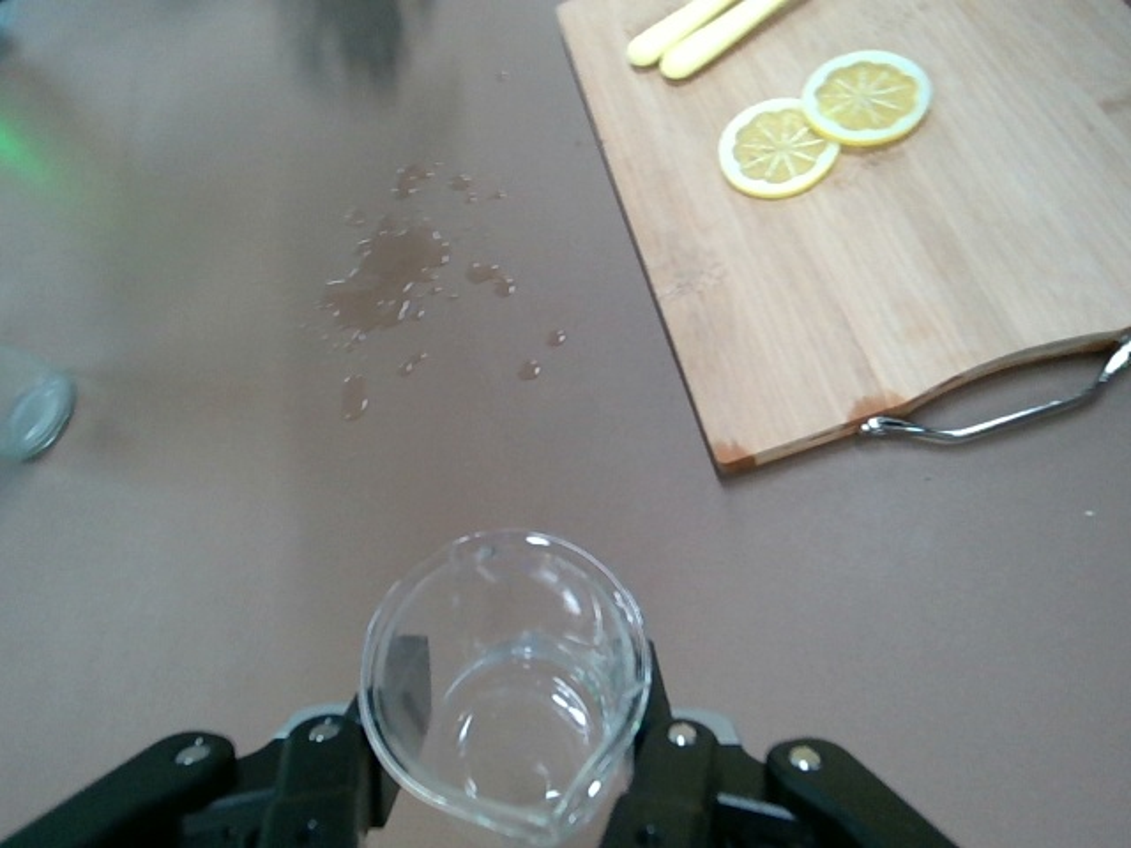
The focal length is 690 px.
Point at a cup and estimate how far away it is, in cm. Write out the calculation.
Pixel: (508, 658)
Edge pixels: (447, 814), (564, 541)
Size in pixels = √((564 - 447)² + (814 - 541)²) = 297 px
Actual size ≈ 7.5 cm
Depth = focal length · actual size / size in pixels = 690 · 7.5 / 297 = 17.4 cm
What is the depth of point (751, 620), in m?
0.282
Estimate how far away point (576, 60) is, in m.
0.415
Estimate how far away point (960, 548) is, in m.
0.265
